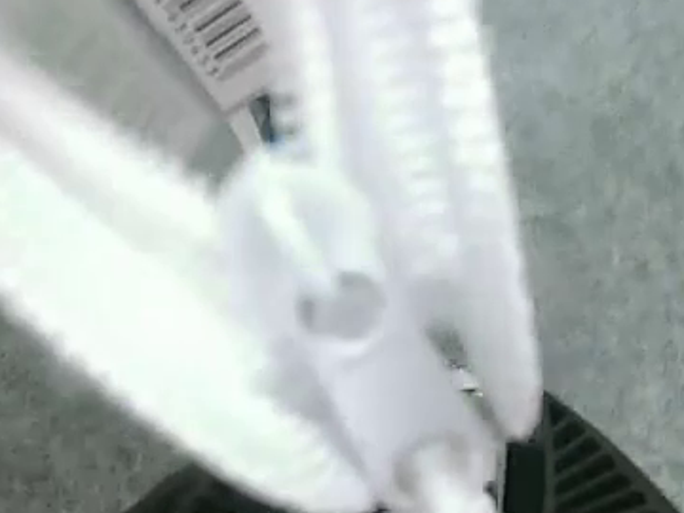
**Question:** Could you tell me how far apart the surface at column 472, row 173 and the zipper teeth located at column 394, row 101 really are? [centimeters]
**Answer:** 1.2 centimeters

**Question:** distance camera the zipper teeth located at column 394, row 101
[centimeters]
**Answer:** 9.8 centimeters

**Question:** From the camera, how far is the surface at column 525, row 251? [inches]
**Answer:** 10.3 inches

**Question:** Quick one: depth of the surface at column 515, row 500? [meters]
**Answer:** 0.115 meters

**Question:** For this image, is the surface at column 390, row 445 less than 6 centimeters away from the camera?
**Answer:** no

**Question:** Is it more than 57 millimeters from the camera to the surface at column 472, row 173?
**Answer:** yes

